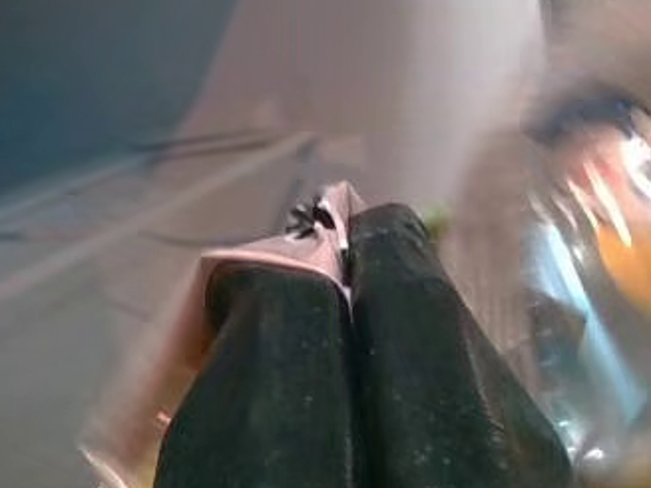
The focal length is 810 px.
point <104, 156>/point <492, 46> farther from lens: point <104, 156>
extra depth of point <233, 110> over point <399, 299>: 27 centimeters
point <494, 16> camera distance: 29 centimeters
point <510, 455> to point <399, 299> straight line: 2 centimeters
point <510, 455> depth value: 6 centimeters
